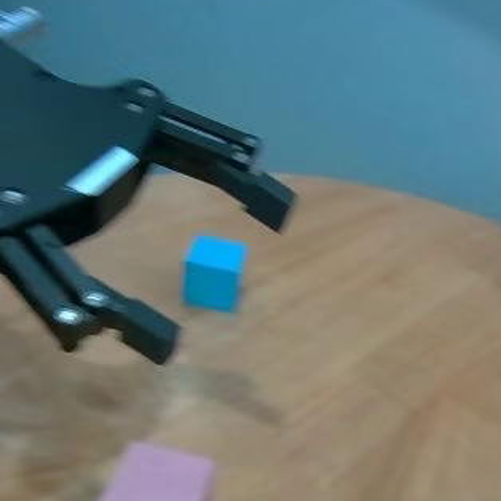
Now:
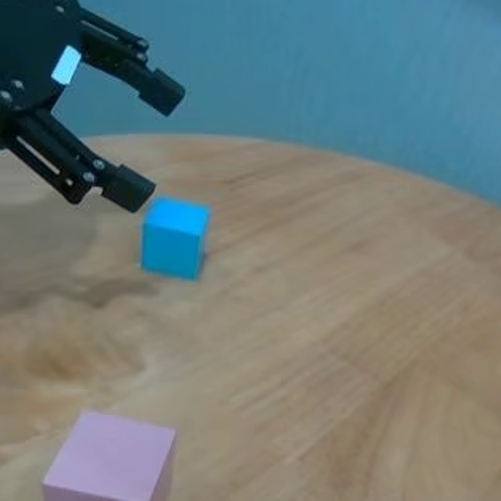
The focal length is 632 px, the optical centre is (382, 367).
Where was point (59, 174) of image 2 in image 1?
moved
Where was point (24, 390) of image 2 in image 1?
[76, 419]
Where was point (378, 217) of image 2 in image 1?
[407, 249]
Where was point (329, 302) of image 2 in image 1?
[359, 332]
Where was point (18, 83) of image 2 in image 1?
moved
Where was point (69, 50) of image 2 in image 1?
moved
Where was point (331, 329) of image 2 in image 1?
[360, 359]
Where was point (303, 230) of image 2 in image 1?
[335, 263]
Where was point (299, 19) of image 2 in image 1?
[330, 58]
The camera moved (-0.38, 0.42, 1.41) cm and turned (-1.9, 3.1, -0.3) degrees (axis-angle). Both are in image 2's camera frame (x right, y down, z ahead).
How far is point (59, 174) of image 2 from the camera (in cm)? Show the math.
In image 1: it moved, so can't triangulate
Depth by eye ≈ 27.2 cm
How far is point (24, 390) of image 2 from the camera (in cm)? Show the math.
In image 1: (76, 419)
Lens distortion: small
Corrected for the turn = (76, 419) rotated by (1.9, -3.1, 0.3) degrees = (33, 397)
Disparity in x = 33 - 24 = 9 px, too small to triangulate
Depth by eye ≈ 27.0 cm
